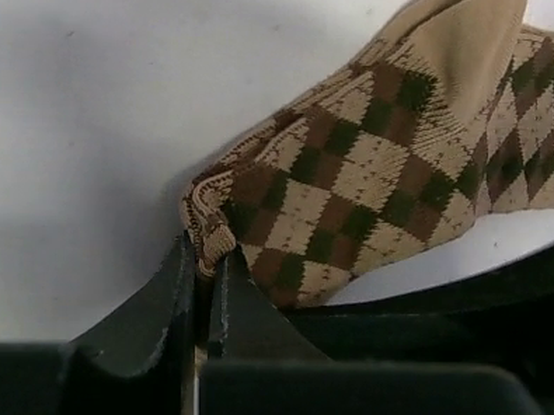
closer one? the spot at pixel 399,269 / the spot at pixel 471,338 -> spot at pixel 471,338
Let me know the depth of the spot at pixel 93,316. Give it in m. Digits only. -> 0.165
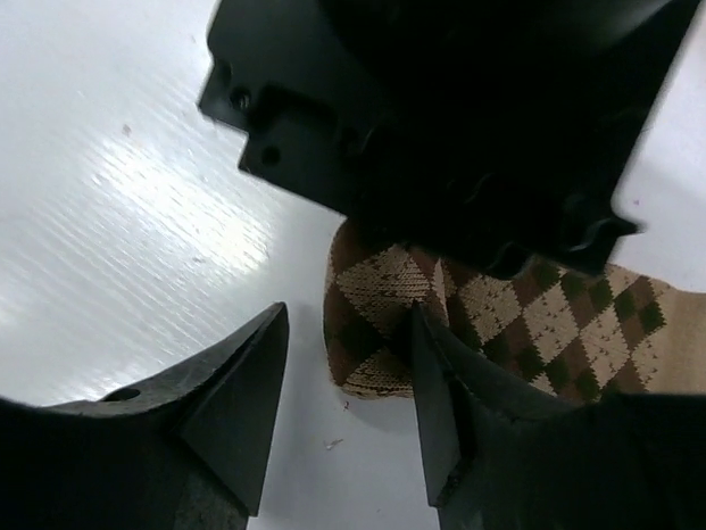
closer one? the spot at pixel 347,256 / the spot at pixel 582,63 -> spot at pixel 582,63
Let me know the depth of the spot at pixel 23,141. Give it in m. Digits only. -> 0.174
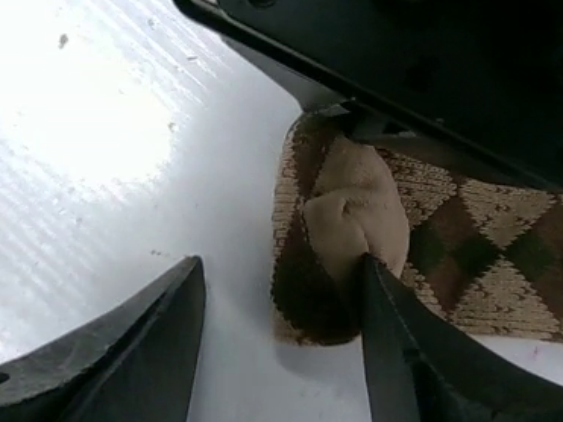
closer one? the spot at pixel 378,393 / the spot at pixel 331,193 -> spot at pixel 378,393
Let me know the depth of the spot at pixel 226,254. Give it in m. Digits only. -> 0.159
